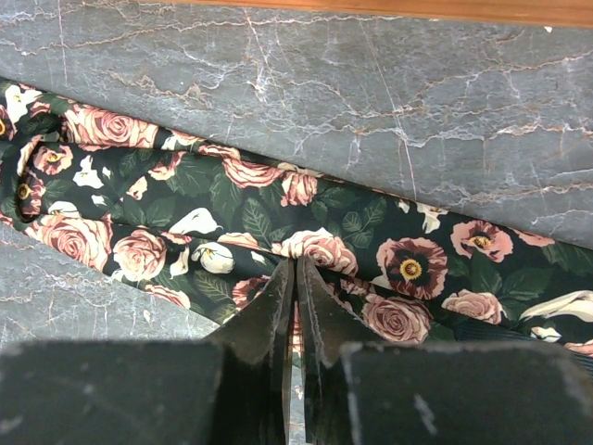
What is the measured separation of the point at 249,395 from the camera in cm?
4.8

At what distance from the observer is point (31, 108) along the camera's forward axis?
0.592 ft

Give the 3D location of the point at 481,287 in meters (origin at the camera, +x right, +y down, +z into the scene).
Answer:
(0.062, 0.022, 0.133)

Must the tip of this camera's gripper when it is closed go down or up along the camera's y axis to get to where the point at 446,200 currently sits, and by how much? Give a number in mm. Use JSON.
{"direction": "up", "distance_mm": 25}

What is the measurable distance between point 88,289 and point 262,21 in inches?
5.42

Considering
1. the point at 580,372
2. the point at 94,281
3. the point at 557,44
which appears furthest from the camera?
the point at 94,281

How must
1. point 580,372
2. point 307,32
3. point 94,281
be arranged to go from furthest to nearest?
point 94,281, point 307,32, point 580,372

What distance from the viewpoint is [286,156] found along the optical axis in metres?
0.15

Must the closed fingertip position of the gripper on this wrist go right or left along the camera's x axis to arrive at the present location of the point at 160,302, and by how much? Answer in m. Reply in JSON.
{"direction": "left", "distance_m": 0.058}

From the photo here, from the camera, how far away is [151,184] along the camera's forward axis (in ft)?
0.53

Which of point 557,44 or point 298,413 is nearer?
point 557,44

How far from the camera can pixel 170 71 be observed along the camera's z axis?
0.17m

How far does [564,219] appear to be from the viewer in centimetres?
13.1

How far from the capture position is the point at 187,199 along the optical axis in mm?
157

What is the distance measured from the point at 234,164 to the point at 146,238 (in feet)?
0.16

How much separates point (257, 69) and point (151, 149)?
5.4 cm

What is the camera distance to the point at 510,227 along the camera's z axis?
0.446 feet

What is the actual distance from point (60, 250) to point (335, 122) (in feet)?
0.43

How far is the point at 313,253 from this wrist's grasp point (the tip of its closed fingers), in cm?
0.9

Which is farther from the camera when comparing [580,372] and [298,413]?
[298,413]

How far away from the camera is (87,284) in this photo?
0.593 feet

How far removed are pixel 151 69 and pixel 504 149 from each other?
0.14 metres

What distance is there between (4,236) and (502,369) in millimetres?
225

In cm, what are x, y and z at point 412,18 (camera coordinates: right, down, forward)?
(4.1, -7.3, 14.1)

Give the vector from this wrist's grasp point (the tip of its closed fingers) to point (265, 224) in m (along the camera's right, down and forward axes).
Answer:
(-0.012, -0.016, 0.001)

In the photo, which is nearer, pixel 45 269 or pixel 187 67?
pixel 187 67

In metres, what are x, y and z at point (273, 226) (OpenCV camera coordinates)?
(-0.008, 0.002, 0.149)
